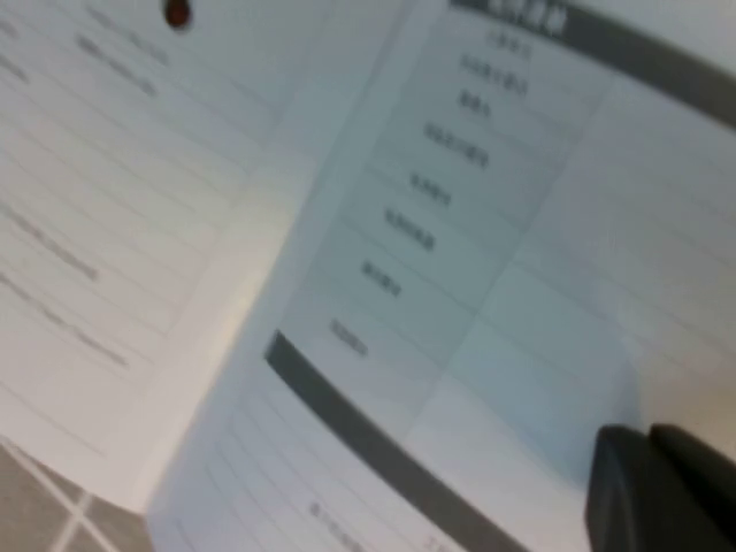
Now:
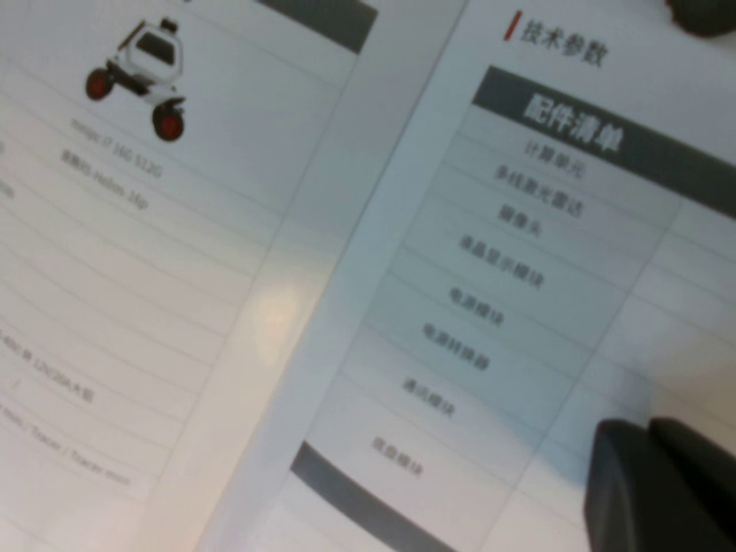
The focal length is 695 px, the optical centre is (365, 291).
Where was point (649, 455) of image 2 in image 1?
on the gripper
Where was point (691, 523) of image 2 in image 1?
on the gripper
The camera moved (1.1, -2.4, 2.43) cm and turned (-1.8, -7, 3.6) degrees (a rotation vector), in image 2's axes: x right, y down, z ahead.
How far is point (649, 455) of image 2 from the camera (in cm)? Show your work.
Same point in image 1: it moves with the camera, so can't triangulate
Depth ≈ 10.1 cm
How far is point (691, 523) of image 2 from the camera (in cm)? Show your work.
Same point in image 1: it moves with the camera, so can't triangulate
Depth ≈ 8.4 cm
